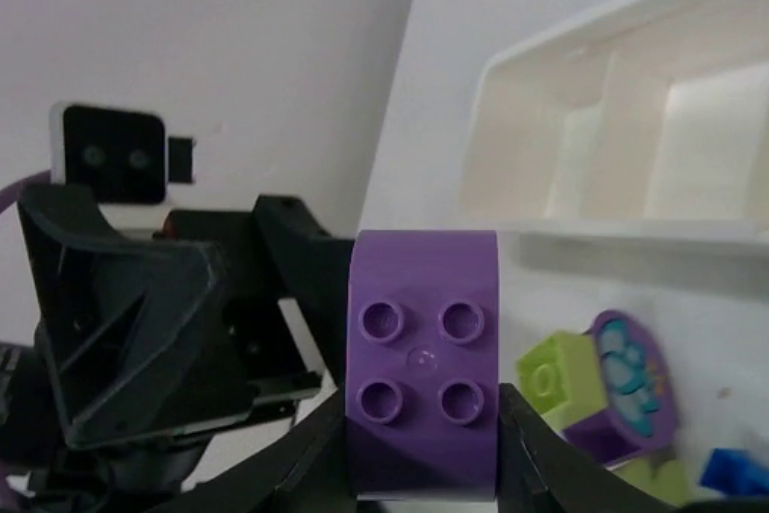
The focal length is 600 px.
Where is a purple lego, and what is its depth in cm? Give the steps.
Position in the image: (424, 298)
Edge pixels: (420, 495), (423, 231)
Apparent size = √((423 − 420)² + (495 − 231)²) = 264 px
Physical size ≈ 5.7 cm
Depth = focal length × physical size / apparent size = 600 × 5.7 / 264 = 13.0 cm
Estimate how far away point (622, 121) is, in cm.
27.0
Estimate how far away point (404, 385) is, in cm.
12.2
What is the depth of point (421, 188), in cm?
54.8
